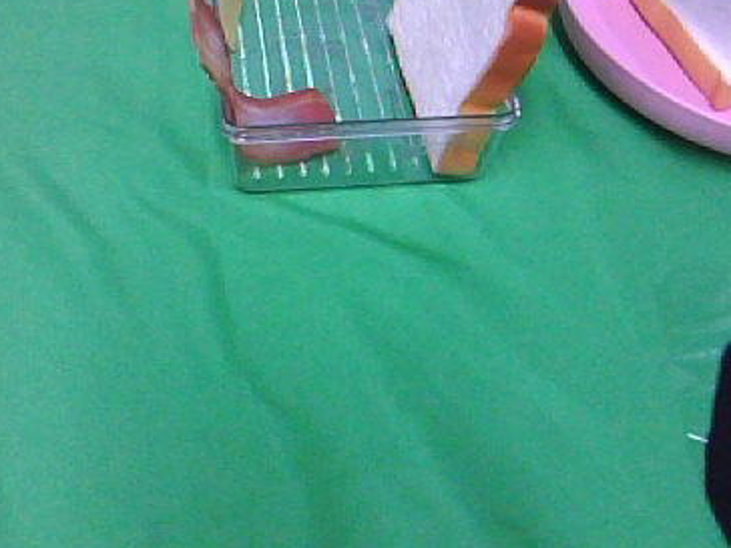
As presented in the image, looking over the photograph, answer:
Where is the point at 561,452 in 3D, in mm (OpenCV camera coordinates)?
(76, 69, 404)

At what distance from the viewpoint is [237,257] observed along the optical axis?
437 mm

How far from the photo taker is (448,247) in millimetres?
454

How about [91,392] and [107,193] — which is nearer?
[91,392]

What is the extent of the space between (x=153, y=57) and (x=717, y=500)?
1.400 ft

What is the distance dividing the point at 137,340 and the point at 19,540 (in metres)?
0.09

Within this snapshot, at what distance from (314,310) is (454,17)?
14.9 cm

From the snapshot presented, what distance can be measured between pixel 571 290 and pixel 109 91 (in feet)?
0.79

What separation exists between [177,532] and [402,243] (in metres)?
0.16

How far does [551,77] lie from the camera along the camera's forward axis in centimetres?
52.4

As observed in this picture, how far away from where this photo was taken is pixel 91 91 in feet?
1.58

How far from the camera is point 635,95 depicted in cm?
49.9

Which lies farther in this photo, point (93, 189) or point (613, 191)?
point (613, 191)

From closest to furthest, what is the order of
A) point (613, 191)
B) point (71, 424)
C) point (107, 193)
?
point (71, 424), point (107, 193), point (613, 191)

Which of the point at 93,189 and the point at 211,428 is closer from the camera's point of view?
the point at 211,428

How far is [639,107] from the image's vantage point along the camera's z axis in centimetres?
50.2

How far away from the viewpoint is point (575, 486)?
1.305ft

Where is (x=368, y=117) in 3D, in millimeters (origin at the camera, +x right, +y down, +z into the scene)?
(2, -78, 491)

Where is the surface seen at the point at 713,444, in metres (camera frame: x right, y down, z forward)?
(0.042, 0.020, 0.127)

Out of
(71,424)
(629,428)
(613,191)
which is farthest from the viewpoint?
(613,191)

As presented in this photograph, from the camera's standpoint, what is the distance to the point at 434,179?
0.47 metres

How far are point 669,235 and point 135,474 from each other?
0.861 ft

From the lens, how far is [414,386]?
0.41m
